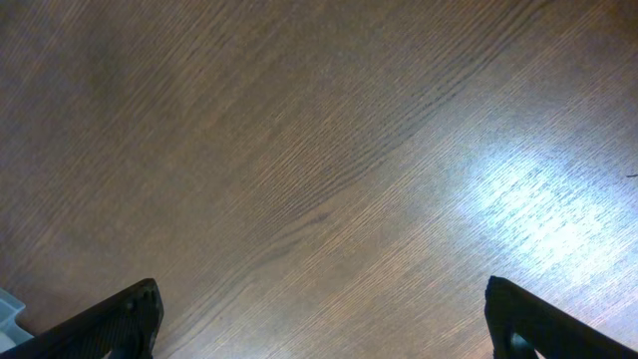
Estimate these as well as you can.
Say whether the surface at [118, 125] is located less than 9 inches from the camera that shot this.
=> No.
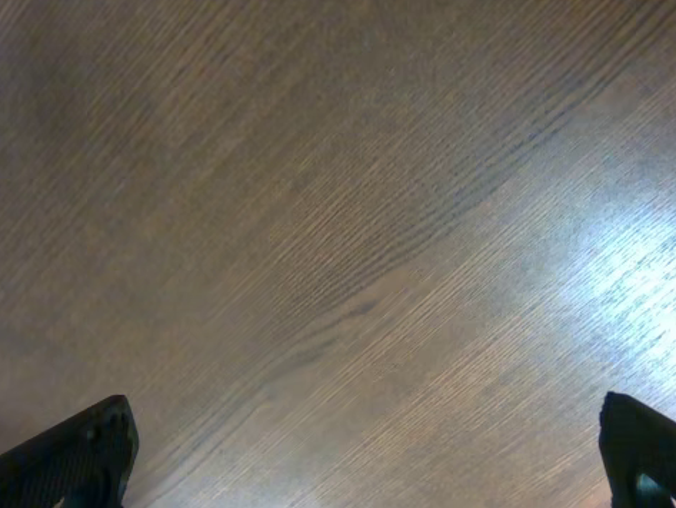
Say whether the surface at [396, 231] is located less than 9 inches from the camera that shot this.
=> No.
